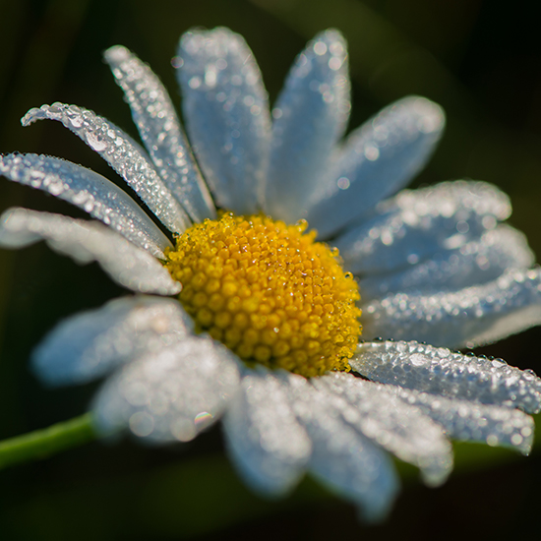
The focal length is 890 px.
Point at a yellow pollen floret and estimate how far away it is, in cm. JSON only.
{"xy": [269, 293], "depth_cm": 5.2}
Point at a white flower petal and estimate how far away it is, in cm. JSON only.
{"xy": [308, 125], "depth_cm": 6.2}
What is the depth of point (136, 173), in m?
0.05
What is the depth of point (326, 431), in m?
0.04
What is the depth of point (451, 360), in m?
0.05
